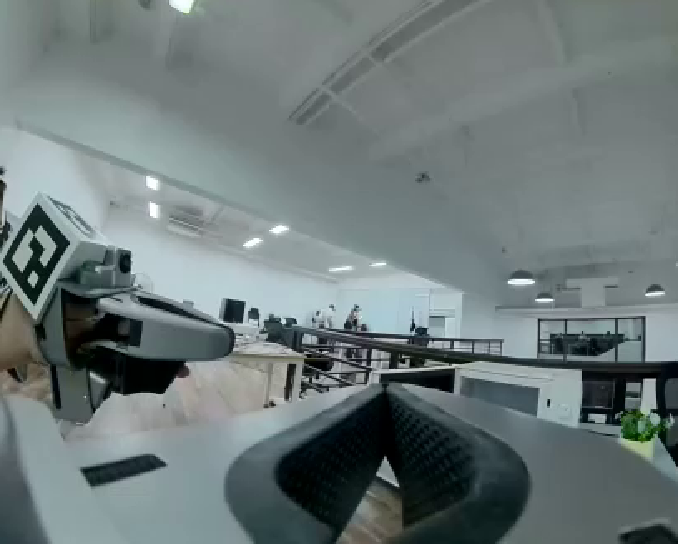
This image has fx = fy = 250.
What's the depth of the spot at (446, 371) in this frame?
0.77 m.
How far does the camera sit from the spot at (216, 223)?
6.58 m.
How much farther from the camera is the spot at (522, 217) than the spot at (253, 195)?
1.22 m.
Can you tell if the spot at (545, 113) is closer to the camera than the spot at (584, 97)?
No.
dist the spot at (522, 217) to the spot at (545, 113)?
2.45 m.
